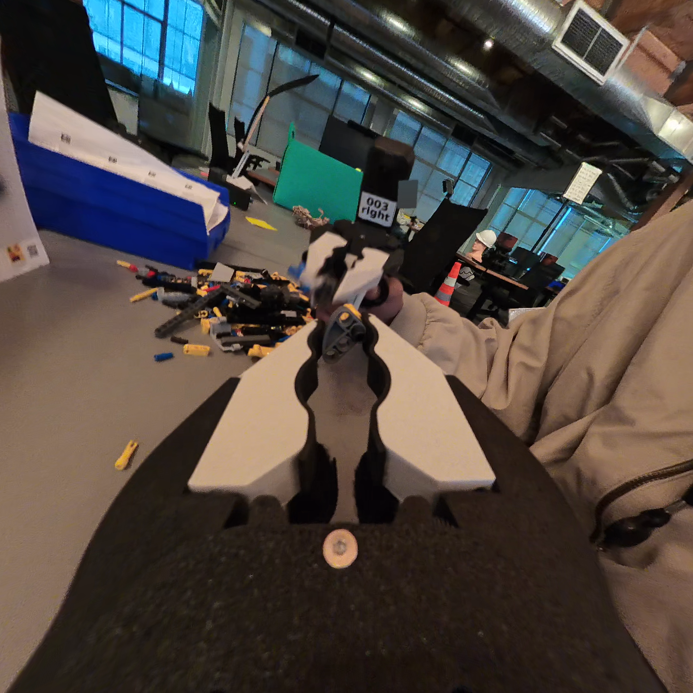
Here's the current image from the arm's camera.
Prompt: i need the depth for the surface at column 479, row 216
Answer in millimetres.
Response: 1138

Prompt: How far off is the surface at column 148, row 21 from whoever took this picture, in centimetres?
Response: 444.3

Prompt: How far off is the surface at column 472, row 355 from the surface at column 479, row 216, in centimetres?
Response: 97.2

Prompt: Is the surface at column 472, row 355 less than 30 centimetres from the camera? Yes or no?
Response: no

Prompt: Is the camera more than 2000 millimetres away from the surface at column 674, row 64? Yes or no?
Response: yes

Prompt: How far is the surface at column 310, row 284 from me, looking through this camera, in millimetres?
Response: 203

